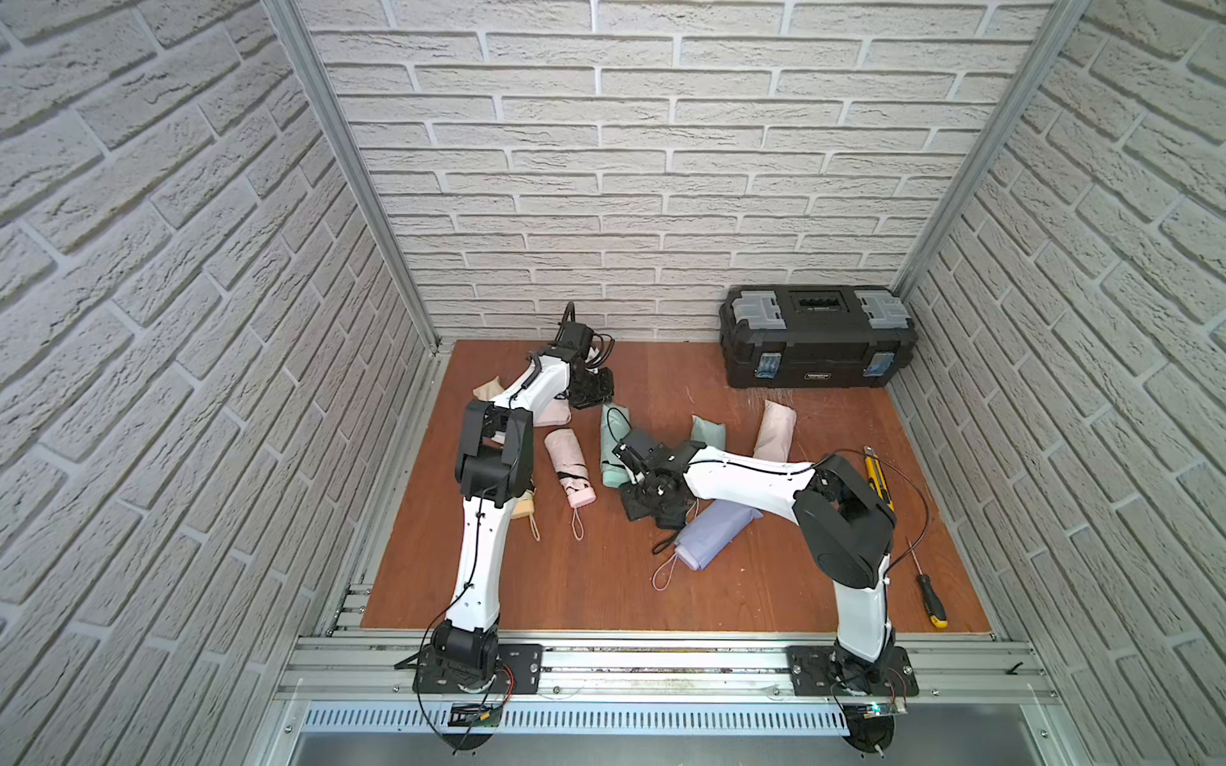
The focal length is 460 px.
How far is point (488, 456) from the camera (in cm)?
63.8
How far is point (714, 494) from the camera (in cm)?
62.4
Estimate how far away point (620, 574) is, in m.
0.86
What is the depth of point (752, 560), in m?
0.88
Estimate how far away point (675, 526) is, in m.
0.91
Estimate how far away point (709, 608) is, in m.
0.82
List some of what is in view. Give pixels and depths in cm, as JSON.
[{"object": "black folded umbrella", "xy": [661, 547], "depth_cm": 88.4}, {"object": "lilac sleeved umbrella", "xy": [717, 525], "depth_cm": 88.9}]
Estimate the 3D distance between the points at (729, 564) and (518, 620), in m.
0.40
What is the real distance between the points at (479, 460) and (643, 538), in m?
0.40
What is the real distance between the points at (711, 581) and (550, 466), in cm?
39.4
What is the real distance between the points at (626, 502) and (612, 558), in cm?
13.6
